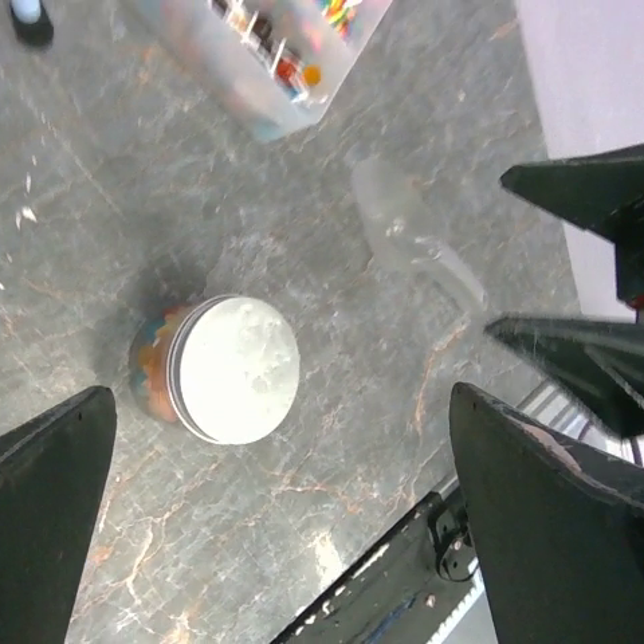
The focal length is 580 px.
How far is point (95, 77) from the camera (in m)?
0.340
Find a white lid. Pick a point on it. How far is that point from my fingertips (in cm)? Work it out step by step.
Where the fingertips would meet: pixel (278, 396), depth ~ 14.9 cm
White lid: pixel (238, 369), depth ~ 32.0 cm
Ahead = object depth - fingertip depth = 32.0 - 14.9 = 17.1 cm
Right of the fingertips ~ -2.5 cm
Down from the fingertips ~ 0.7 cm
Distance = sqrt(ahead**2 + right**2 + down**2) = sqrt(17.1**2 + (-2.5)**2 + 0.7**2) = 17.3 cm
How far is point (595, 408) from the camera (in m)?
0.247
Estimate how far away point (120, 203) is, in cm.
34.9
